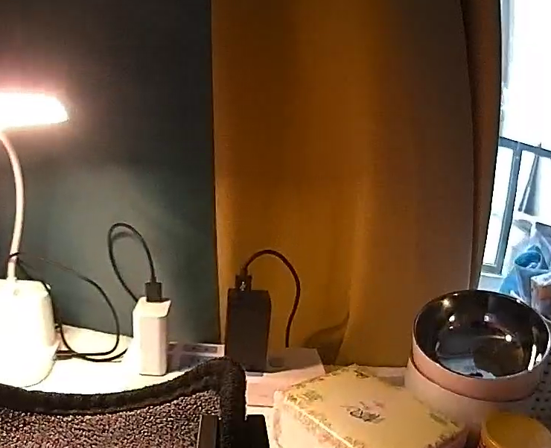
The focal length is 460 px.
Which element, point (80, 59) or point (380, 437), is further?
point (80, 59)

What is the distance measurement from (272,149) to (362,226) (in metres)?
0.108

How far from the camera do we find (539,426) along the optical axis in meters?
0.269

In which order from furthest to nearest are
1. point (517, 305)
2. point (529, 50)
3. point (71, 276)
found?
point (529, 50) → point (71, 276) → point (517, 305)

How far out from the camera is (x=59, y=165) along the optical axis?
413mm

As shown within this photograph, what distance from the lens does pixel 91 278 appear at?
441 millimetres

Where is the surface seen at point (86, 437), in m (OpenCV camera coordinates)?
(-0.061, 0.067, 0.127)

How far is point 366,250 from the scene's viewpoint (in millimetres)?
407

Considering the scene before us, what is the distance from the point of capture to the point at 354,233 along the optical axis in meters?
0.410

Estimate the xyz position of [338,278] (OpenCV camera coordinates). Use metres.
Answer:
(0.060, 0.050, 0.431)

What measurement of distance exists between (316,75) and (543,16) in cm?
219.6

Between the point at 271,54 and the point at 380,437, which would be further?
the point at 271,54

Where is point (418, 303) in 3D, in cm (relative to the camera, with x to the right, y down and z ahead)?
(13.8, 7.2, 42.2)

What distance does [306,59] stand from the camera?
396 mm

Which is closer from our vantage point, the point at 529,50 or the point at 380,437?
the point at 380,437

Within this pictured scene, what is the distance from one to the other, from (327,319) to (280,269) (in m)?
0.071

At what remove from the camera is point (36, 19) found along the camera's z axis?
1.262ft

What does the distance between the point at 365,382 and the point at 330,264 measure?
12.3 centimetres

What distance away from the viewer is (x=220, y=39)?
0.401 metres

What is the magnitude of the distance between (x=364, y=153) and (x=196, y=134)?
15.4 cm

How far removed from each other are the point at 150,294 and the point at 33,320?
127 millimetres

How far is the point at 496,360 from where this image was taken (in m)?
0.331

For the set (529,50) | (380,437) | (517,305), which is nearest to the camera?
(380,437)
